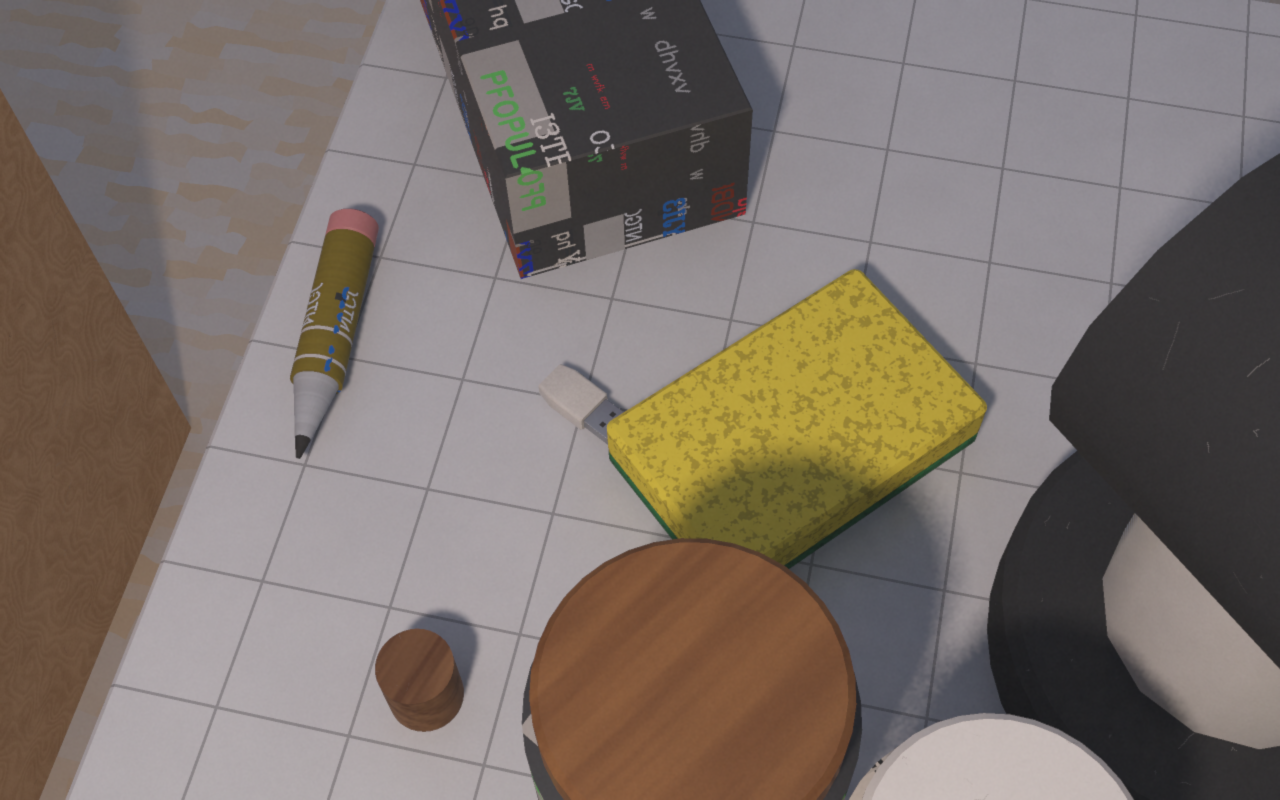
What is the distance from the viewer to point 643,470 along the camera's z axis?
524 millimetres

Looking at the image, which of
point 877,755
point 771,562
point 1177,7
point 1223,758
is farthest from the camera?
point 1177,7

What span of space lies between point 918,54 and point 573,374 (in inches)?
8.14

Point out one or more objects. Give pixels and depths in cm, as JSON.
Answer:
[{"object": "USB stick", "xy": [578, 400], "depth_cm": 55.5}, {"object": "cylinder", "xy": [419, 679], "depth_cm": 48.5}]

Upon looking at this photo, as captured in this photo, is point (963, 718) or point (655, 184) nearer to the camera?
point (963, 718)

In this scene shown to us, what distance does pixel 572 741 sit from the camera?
0.353 metres

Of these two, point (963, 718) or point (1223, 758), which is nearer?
point (963, 718)

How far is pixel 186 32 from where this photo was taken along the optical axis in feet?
4.982

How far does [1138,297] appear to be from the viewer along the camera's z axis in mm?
369

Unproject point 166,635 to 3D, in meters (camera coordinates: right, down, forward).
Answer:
(-0.158, 0.078, 0.524)

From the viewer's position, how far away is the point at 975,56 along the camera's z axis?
25.19 inches

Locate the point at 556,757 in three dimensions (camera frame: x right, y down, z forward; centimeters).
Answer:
(-1.9, 8.0, 35.1)

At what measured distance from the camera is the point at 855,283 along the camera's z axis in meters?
0.558

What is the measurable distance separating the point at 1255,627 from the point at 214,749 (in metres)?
0.316

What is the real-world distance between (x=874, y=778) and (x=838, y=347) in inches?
8.42

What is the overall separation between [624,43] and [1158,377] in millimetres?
264

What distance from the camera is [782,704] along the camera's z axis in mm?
356

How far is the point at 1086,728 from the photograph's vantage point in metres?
0.467
